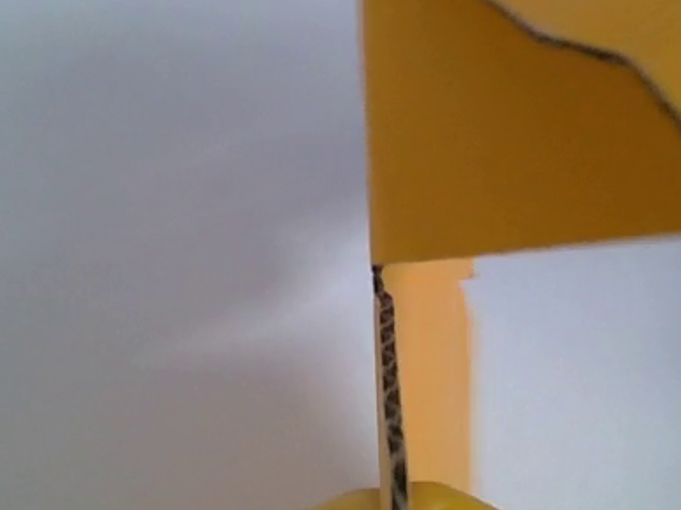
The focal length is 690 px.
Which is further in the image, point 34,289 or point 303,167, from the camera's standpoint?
point 303,167

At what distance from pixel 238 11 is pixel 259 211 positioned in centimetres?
16.1

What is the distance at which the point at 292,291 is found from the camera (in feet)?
1.00

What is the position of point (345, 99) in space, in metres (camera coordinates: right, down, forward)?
(0.004, -0.095, 0.425)

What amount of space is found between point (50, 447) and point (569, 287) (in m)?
0.33

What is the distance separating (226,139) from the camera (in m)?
0.34

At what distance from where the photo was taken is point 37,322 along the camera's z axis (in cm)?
23.2

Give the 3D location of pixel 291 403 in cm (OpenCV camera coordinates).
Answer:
(-1.9, 5.7, 26.6)

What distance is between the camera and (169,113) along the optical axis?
0.33 meters

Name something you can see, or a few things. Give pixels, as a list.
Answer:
- folded panel (521,150)

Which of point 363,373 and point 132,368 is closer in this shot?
point 132,368

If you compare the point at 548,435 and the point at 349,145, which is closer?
the point at 548,435

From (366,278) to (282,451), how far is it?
10.9cm

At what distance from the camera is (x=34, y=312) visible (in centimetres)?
23.3

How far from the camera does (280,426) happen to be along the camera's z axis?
10.11 inches

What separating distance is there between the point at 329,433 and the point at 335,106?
21.6 centimetres

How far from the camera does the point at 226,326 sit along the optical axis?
0.27 metres

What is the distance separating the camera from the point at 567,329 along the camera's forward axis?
0.40m
